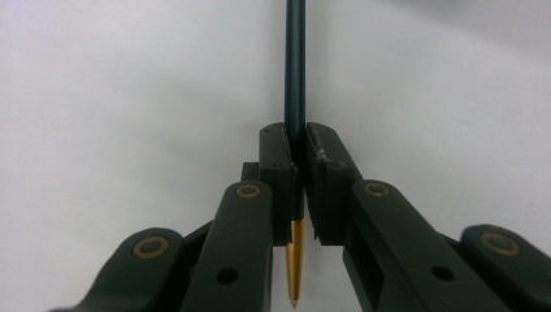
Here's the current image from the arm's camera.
**Question:** What is the Euclidean distance between the surface at [503, 141] and the surface at [351, 113], in cm?
**Answer:** 5.8 centimeters

**Question:** Work out how far the surface at [252, 98] is from the camera's viewpoint. Report lengths in cm.
**Answer:** 11.8 centimeters

**Question:** Taking depth into account, what's the distance between the surface at [502, 164] and the surface at [415, 194], in cm?
**Answer:** 3.4 centimeters

